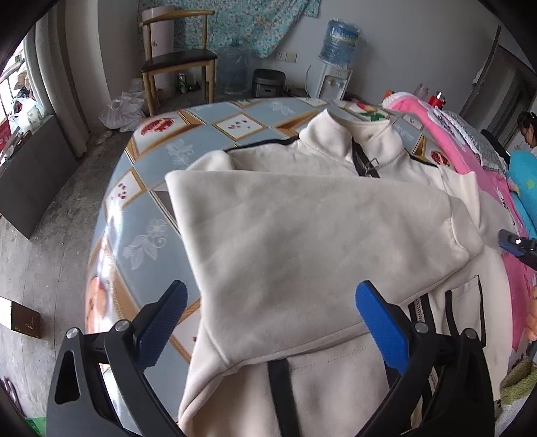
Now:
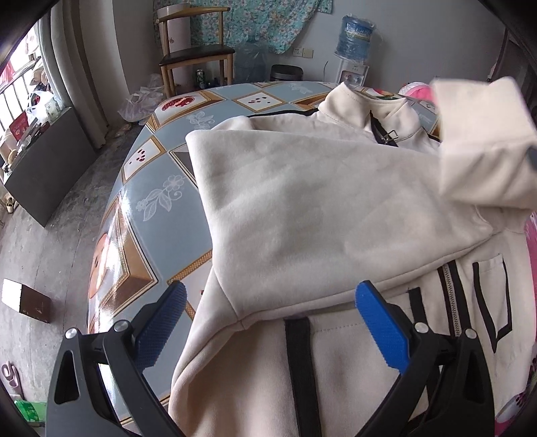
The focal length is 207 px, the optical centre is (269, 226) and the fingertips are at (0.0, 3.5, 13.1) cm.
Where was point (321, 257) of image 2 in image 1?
[298, 307]
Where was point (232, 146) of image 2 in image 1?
[212, 190]
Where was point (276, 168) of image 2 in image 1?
[255, 214]
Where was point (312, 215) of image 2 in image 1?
[291, 265]
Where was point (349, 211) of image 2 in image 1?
[326, 255]
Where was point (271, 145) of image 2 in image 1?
[250, 188]
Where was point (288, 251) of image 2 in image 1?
[268, 303]
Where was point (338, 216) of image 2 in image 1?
[316, 262]
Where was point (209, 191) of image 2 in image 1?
[192, 240]
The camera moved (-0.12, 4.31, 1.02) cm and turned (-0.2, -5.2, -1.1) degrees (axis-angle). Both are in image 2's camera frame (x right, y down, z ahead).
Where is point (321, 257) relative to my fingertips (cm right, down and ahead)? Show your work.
Same point in image 1: (298, 307)
Lens distortion: too large to triangulate
Estimated depth ≈ 13.9 cm
Right of the camera ≈ 3.6 cm
Down from the camera ≈ 2.2 cm
Offset = (right, down, depth) − fingertips = (3.6, 2.2, 13.9) − (0.0, 3.5, 13.1) = (3.6, -1.3, 0.8) cm
Between the fingers? maybe
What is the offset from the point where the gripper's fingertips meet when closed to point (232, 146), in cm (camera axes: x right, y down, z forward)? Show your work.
Same point in image 1: (212, 190)
Lens distortion: too large to triangulate
Estimated depth ≈ 19.8 cm
Right of the camera ≈ -3.7 cm
Down from the camera ≈ -8.1 cm
Offset = (right, down, depth) − fingertips = (-3.7, -8.1, 19.8) − (0.0, 3.5, 13.1) = (-3.7, -11.6, 6.7) cm
Between the fingers? no
